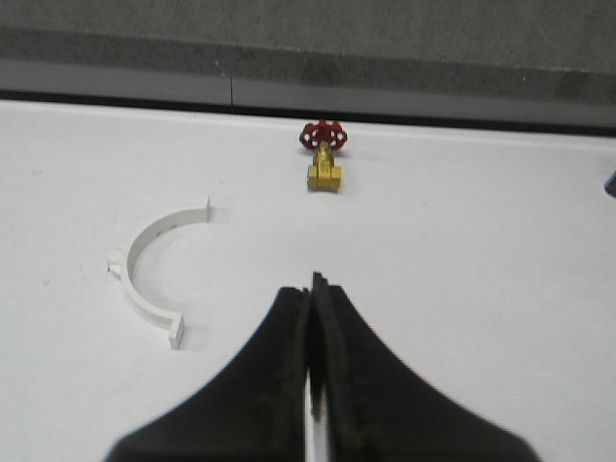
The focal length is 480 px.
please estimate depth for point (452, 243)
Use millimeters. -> 464
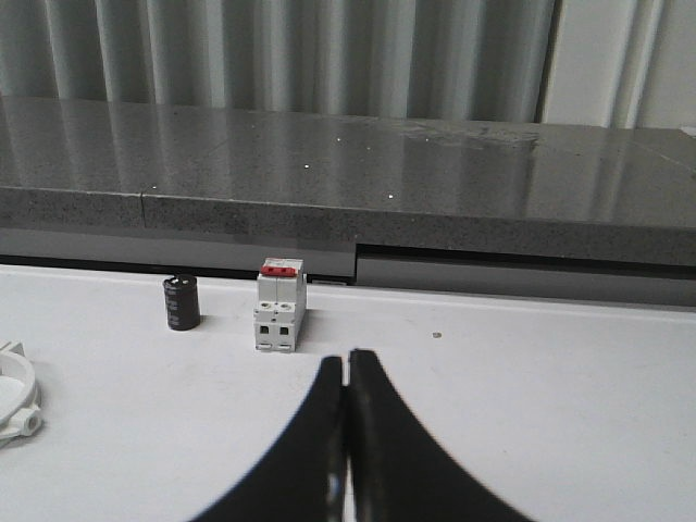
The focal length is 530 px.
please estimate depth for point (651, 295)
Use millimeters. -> 588
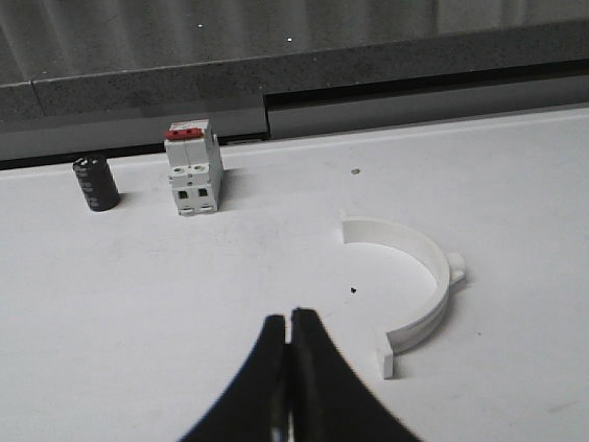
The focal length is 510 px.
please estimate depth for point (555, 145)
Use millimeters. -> 497
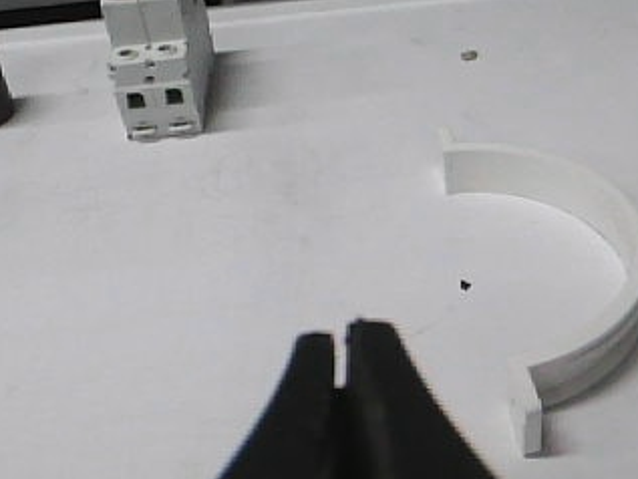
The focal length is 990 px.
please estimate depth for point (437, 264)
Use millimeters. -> 373
